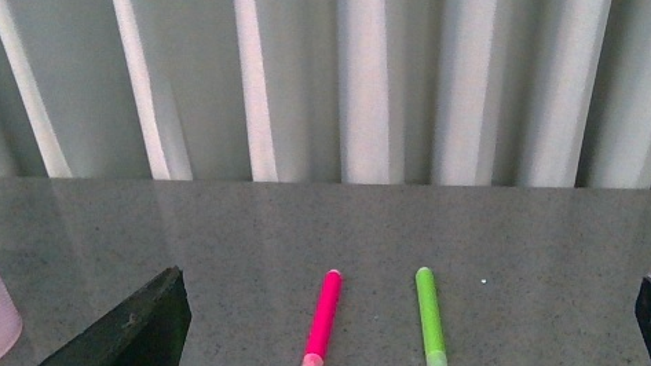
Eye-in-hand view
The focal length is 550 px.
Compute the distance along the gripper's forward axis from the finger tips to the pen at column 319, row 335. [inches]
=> 9.0 in
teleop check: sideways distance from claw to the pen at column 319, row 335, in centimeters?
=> left by 3.9 cm
